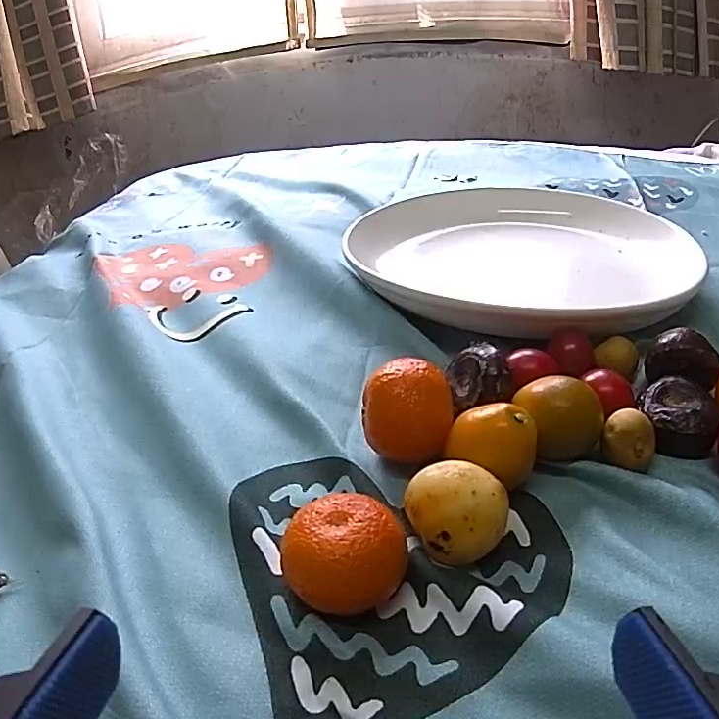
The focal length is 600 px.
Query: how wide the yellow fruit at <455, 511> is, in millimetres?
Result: 36 millimetres
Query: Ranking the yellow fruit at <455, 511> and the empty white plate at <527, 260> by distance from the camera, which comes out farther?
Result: The empty white plate
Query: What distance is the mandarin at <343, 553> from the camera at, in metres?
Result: 0.198 metres
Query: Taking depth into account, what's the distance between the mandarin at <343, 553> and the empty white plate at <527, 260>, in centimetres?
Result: 31.2 centimetres
